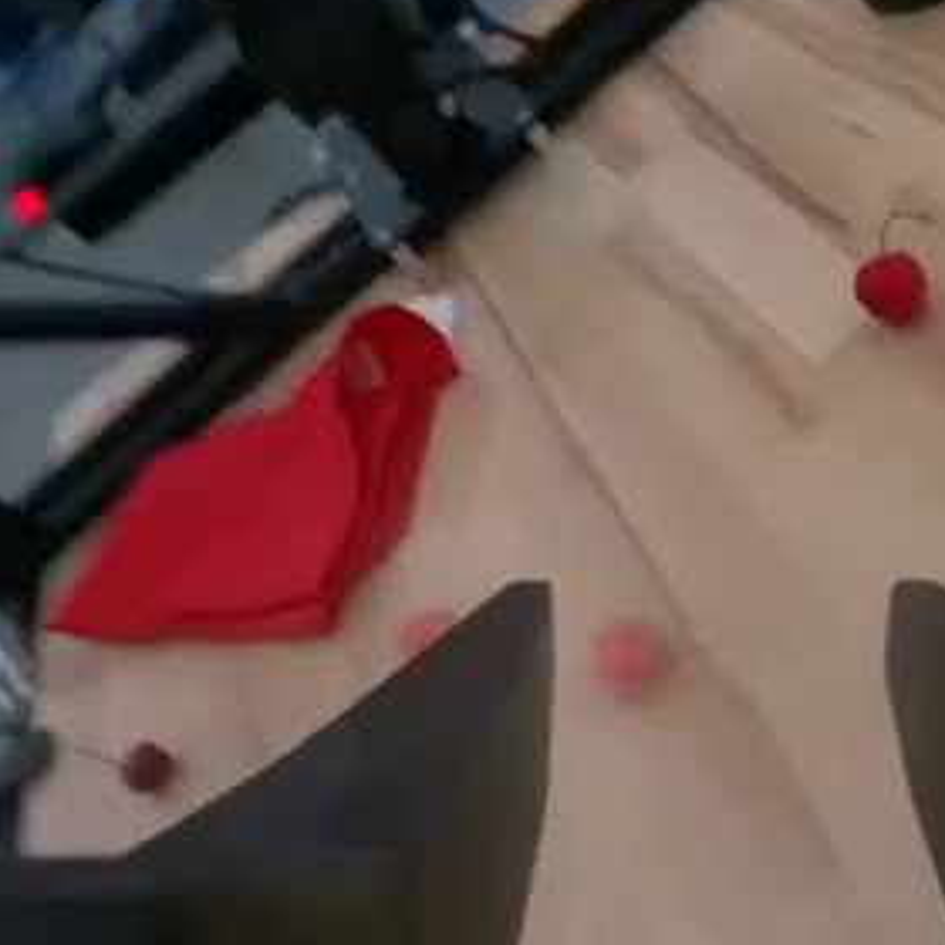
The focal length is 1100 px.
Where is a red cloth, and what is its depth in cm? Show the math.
Location: (261, 518)
Edge pixels: (172, 641), (409, 312)
Span in the image = √((409 − 172)² + (641 − 312)²) = 405 px
Actual span ≈ 20.0 cm
Distance = focal length × actual span ÷ span in the image = 1100 × 20.0 ÷ 405 = 54.3 cm
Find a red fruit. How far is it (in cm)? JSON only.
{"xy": [892, 275], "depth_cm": 40.3}
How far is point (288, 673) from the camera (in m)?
0.491
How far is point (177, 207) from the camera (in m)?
1.001
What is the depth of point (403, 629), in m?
0.445
